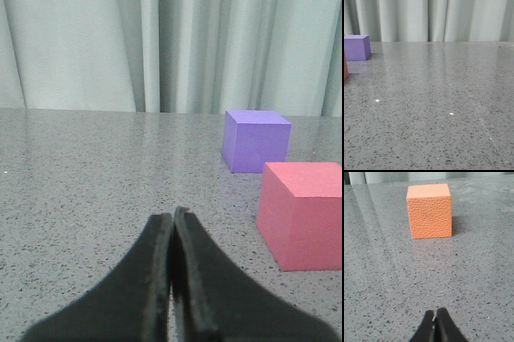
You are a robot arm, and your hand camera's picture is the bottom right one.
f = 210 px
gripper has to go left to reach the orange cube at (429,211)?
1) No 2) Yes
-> 2
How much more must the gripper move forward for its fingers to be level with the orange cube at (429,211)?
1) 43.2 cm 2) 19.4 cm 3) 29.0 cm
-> 2
